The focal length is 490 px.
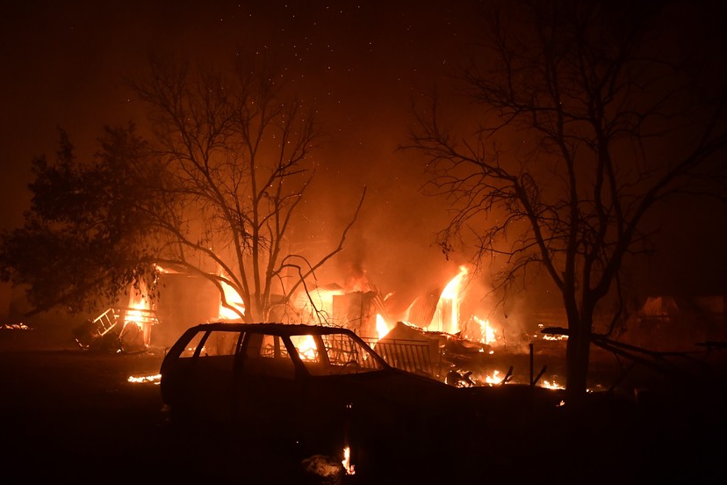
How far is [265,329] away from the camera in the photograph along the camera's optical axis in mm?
6644

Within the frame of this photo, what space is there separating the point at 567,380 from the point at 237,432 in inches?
262

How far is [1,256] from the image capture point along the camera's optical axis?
13294 mm

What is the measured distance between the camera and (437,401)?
19.2 ft

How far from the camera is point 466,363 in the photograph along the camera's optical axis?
50.3ft

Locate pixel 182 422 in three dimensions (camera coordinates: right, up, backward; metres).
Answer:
(-2.67, -2.65, -7.10)

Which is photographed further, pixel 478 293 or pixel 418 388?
pixel 478 293

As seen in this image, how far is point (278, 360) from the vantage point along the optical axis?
7284 mm

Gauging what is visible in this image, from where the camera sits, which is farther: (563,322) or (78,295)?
(563,322)

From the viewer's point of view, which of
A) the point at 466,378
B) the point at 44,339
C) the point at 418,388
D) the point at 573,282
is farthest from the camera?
the point at 44,339

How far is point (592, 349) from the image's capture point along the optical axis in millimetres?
20558

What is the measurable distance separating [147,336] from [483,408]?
1859 centimetres

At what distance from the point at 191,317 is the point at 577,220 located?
57.2 feet

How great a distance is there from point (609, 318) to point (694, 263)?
14415 mm

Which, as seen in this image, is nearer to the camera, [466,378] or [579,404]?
[579,404]

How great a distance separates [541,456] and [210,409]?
4490 mm

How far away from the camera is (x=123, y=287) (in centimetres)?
1359

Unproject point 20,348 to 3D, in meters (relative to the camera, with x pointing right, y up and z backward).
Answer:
(-13.67, -4.22, -19.15)

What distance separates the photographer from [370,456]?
18.1 feet

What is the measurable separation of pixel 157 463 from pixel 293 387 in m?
1.73

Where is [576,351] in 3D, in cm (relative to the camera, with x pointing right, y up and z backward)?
(418, -213, -955)

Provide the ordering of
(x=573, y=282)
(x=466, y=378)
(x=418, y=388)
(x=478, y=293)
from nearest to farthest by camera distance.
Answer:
(x=418, y=388) < (x=573, y=282) < (x=466, y=378) < (x=478, y=293)

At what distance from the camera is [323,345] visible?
702cm
